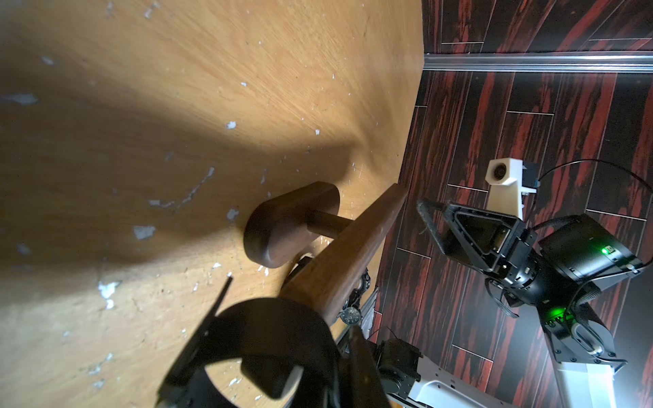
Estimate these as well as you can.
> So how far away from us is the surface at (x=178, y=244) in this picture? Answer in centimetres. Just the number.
12.4
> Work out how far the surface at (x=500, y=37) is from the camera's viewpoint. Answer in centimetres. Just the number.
60.6
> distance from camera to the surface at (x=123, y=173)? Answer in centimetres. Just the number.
9.6
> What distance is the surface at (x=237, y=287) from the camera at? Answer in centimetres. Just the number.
17.3
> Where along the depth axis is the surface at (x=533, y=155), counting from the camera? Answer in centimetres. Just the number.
64.4
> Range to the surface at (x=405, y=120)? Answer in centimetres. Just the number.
63.2
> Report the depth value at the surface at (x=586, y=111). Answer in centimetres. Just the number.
60.7
